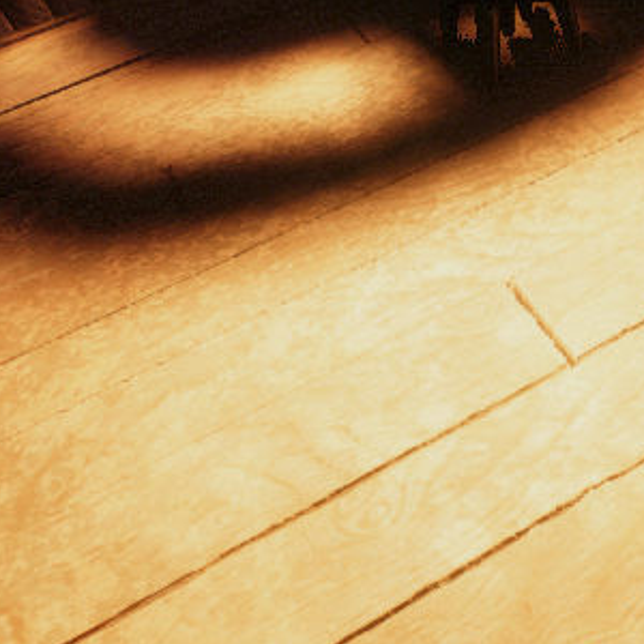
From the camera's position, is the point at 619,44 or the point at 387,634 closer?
the point at 387,634

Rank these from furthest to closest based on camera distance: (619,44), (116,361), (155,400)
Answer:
(619,44) > (116,361) > (155,400)

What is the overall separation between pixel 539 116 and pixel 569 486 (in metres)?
1.07

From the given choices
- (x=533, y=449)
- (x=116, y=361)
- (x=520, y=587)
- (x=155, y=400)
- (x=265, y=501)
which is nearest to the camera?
(x=520, y=587)

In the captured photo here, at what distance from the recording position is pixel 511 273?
1.41 m

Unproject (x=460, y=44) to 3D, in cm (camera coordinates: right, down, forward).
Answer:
(44, -88, 210)

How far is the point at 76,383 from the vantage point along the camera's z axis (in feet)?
5.31

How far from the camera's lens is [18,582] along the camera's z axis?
1.33m

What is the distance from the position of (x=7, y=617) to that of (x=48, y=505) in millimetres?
199

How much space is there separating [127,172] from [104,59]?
2.67 feet

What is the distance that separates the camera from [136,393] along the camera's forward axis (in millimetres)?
1538

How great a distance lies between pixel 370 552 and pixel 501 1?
149 cm

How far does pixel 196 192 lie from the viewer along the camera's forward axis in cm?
198

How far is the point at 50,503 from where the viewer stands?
142 cm

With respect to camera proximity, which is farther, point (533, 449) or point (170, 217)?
point (170, 217)

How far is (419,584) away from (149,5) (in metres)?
2.73

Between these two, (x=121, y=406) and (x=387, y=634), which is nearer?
(x=387, y=634)

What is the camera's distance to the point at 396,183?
1.74 metres

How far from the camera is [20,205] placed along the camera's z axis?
220 cm

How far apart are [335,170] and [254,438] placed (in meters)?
0.81

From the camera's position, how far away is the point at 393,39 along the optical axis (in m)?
2.24

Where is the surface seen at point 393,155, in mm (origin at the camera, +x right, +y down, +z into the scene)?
(201, -444, 1818)

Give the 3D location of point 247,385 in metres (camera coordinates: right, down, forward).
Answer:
(-0.13, 0.13, 1.45)
